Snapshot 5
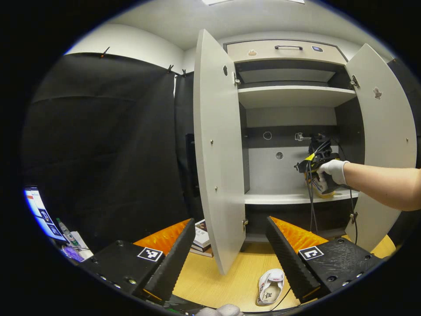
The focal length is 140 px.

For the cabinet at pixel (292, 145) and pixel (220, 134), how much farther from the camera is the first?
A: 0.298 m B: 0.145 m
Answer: A
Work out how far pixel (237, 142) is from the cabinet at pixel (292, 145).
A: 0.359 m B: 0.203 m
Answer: A
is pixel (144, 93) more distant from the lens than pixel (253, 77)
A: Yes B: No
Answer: A
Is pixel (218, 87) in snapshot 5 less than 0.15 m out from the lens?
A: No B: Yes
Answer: A
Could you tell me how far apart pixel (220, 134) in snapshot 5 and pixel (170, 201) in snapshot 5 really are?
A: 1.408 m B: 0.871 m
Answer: B
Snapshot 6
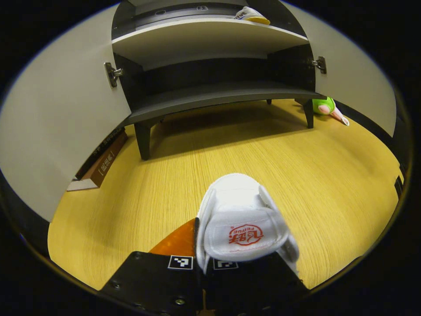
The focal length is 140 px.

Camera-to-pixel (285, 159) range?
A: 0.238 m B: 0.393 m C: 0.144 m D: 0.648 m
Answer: A
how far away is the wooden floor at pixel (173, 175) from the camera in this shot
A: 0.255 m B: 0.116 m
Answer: A
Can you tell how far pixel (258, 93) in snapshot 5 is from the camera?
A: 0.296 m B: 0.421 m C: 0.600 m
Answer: B
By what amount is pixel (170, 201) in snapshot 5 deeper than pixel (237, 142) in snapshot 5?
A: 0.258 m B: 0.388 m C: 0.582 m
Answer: C
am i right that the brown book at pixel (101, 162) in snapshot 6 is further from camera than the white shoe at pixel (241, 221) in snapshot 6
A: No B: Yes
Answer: B
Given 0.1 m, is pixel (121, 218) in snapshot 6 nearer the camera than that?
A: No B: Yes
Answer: A
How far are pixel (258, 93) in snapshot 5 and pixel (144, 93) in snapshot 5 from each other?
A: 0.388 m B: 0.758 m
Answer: B
